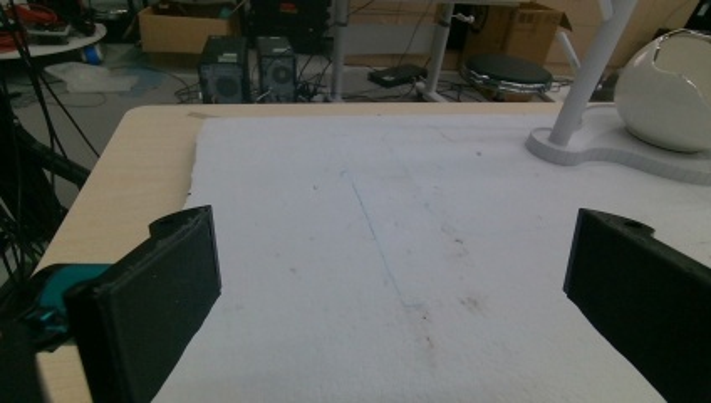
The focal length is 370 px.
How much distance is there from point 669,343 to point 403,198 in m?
0.239

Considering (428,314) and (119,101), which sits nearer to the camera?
(428,314)

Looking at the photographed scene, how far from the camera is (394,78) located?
226.0cm

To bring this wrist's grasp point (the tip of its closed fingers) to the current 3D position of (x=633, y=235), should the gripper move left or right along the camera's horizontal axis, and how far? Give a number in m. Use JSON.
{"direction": "right", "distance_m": 0.048}

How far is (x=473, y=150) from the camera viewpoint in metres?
0.382

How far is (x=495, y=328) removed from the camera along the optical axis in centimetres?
21.1

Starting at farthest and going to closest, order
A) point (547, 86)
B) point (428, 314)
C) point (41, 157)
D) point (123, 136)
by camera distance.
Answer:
point (547, 86)
point (41, 157)
point (123, 136)
point (428, 314)

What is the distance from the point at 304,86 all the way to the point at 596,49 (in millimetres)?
1840

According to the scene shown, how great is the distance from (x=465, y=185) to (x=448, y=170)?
2.6cm

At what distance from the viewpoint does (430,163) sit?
13.83 inches

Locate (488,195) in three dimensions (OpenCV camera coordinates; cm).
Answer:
(11.6, -0.5, 31.8)

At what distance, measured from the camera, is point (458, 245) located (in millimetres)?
264

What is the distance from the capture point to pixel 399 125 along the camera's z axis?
0.412 m

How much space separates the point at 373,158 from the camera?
0.349 m

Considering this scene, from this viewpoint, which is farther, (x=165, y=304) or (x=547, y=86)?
(x=547, y=86)

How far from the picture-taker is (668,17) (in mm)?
2677

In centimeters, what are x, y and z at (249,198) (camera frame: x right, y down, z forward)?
(-8.3, -0.2, 28.4)

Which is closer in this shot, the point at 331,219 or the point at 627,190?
the point at 331,219

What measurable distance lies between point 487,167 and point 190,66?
7.877ft

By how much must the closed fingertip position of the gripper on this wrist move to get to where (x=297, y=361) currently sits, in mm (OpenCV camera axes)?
(-39, 74, 71)

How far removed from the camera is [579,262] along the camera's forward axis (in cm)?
9.1

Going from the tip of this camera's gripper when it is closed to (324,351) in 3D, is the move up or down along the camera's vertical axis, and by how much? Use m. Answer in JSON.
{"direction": "down", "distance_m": 0.071}

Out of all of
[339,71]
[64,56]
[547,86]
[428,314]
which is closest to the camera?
[428,314]

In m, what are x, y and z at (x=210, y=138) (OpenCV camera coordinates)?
(-0.141, -0.061, 0.353)

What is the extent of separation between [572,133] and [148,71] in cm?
241.9

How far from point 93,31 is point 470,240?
2.895m

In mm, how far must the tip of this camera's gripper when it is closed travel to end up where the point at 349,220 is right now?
161
